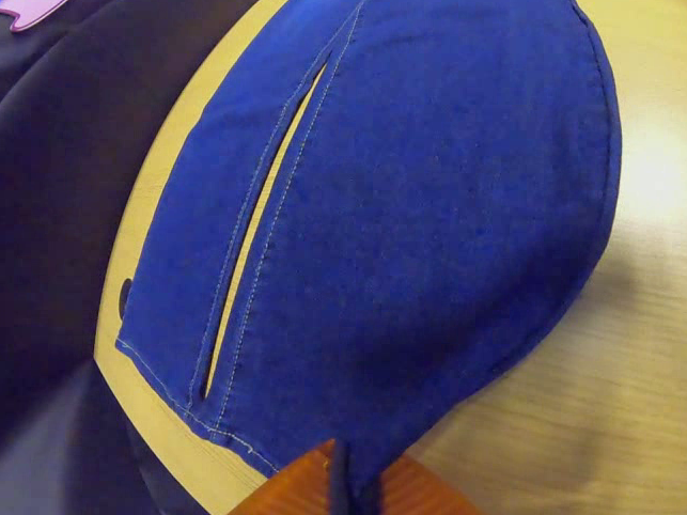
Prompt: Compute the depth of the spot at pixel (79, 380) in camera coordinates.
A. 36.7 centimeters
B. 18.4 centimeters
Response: A. 36.7 centimeters

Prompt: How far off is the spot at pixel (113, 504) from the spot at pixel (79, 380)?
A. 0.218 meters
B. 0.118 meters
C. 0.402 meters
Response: A. 0.218 meters

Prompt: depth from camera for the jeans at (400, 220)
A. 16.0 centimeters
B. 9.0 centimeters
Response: A. 16.0 centimeters

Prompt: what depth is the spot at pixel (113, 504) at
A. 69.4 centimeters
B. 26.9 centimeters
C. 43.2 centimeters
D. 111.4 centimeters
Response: B. 26.9 centimeters

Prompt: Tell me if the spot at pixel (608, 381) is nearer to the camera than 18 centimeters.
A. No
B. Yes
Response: B. Yes

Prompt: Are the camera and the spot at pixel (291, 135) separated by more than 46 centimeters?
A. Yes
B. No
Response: B. No

